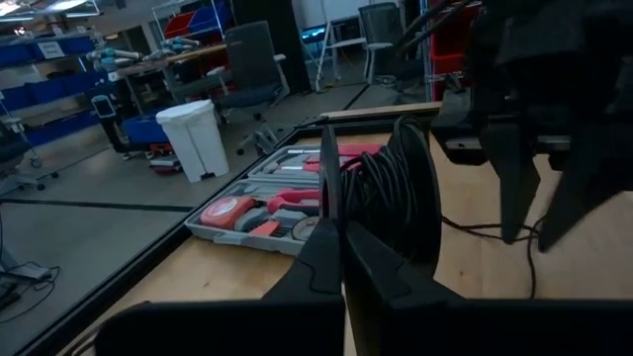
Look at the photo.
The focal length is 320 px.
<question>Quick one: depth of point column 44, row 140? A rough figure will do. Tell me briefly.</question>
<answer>It's roughly 408 centimetres from the lens.</answer>
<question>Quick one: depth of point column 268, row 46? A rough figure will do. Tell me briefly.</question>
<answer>It's roughly 300 centimetres from the lens.</answer>
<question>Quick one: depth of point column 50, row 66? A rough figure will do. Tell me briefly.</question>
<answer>It's roughly 447 centimetres from the lens.</answer>
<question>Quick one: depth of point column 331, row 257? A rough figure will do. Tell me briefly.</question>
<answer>It's roughly 8 centimetres from the lens.</answer>
